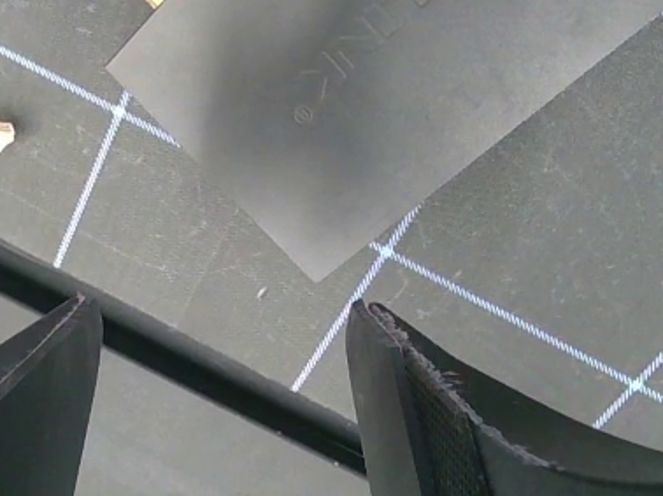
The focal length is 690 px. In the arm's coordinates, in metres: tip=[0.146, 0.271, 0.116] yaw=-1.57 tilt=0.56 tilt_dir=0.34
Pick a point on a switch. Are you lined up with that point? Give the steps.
Switch: pixel (441, 6)
Where the gripper would land: (275, 207)
Offset right in the picture: about 0.045 m
Offset up in the picture: about 0.063 m
Picture right, in the arm's axes = (cos(yaw), sin(yaw)) = (cos(-1.57), sin(-1.57)) = (0.001, -1.000)
Picture up, in the arm's axes = (-sin(yaw), cos(yaw)) = (1.000, 0.001)
Move = offset right * picture right + offset up * picture up = 0.045 * (0.001, -1.000) + 0.063 * (1.000, 0.001) = (0.063, -0.045) m
New position = tip + move = (0.146, 0.271) + (0.063, -0.045) = (0.209, 0.226) m
Length of the move = sqrt(0.063^2 + (-0.045)^2) = 0.077 m
Lined up (within 0.02 m)? 0.077 >= 0.02, so no
